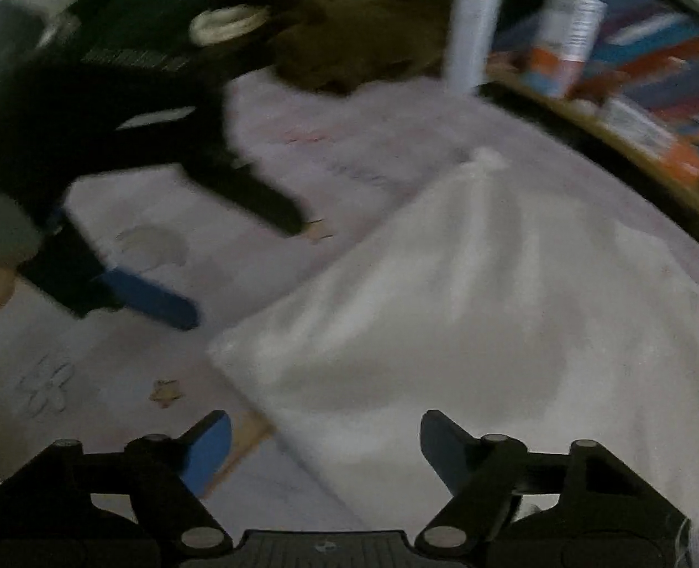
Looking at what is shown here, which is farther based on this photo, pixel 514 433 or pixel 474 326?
pixel 474 326

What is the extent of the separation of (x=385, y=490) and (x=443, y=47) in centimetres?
49.7

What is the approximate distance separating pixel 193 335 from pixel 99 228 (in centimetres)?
12.8

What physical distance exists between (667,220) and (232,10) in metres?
0.590

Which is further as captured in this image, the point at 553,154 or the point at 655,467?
the point at 553,154

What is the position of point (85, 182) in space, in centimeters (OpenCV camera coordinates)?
(-22.3, -9.3, 29.6)

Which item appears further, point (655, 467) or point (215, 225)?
point (215, 225)

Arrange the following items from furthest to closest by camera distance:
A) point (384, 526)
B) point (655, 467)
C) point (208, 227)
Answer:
point (208, 227) > point (655, 467) > point (384, 526)

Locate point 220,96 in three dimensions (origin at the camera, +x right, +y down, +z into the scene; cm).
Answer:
(-3.7, -5.5, 10.8)

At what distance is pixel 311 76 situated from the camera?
1.309 feet

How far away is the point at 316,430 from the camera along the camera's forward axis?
0.628 ft

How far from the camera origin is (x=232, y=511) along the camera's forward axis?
161mm

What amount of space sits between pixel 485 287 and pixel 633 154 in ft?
1.038

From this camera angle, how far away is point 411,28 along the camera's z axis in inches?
16.46

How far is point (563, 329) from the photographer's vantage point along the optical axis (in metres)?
0.248

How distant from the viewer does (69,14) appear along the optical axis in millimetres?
434

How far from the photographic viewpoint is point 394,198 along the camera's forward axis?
1.019ft

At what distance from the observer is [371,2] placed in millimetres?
417

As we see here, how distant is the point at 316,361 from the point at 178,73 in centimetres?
15.4

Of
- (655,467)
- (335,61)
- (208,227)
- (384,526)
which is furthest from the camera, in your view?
(335,61)

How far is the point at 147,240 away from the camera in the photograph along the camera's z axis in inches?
10.19

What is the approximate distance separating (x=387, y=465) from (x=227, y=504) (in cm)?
7.7

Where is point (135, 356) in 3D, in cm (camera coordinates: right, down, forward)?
(-11.8, 3.8, 20.4)
